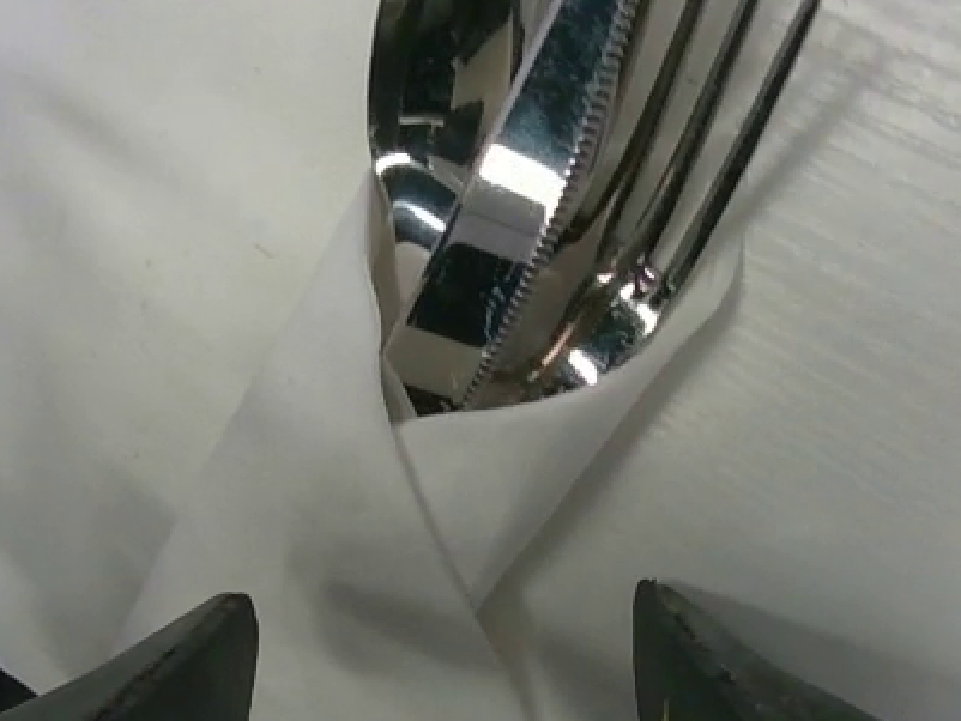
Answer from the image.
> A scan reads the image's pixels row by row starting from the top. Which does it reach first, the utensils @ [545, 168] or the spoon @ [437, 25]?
The spoon
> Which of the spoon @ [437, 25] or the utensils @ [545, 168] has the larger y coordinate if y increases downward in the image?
The utensils
